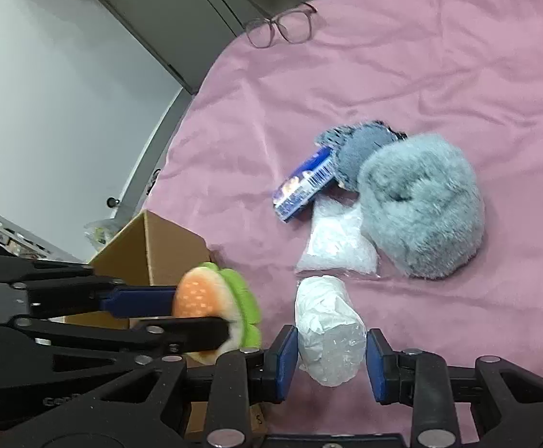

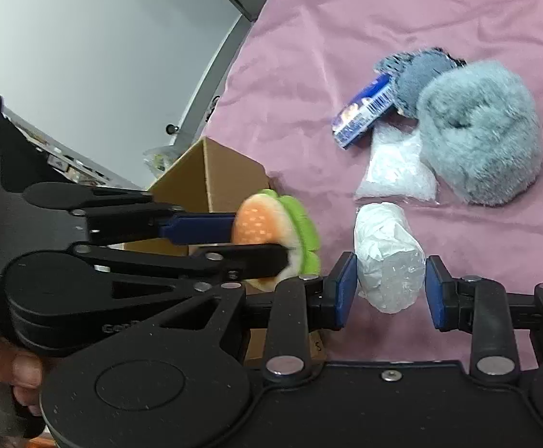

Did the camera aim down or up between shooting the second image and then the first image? up
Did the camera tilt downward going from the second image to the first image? no
